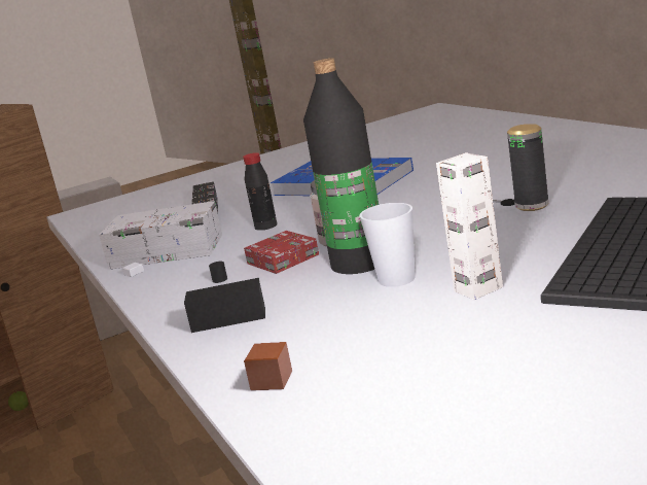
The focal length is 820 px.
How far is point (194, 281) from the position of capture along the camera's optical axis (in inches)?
51.39

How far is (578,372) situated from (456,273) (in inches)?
10.05

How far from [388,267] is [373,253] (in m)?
0.027

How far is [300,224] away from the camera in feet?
4.859

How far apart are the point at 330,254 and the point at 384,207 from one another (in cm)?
12.0

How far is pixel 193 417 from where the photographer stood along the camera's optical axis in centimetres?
255.4

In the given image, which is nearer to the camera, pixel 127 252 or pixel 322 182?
pixel 322 182

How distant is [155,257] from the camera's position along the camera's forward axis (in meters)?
1.420

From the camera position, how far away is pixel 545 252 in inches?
45.95

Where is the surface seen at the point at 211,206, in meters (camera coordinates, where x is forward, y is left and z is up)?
(1.455, 0.200, 0.064)

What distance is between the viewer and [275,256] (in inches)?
49.86

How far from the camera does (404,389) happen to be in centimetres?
88.7

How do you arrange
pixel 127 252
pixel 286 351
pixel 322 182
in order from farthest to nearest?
pixel 127 252 → pixel 322 182 → pixel 286 351

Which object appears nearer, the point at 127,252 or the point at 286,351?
the point at 286,351

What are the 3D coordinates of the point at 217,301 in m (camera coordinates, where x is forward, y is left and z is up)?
(1.109, 0.144, -0.079)

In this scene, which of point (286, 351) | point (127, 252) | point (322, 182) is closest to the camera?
point (286, 351)

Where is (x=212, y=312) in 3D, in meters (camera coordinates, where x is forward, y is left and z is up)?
(1.114, 0.151, -0.095)

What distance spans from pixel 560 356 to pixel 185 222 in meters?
0.716

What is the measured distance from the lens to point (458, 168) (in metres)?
1.005

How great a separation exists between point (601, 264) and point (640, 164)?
1.590 feet

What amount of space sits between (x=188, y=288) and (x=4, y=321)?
1463 mm

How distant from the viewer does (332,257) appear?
1.230 m
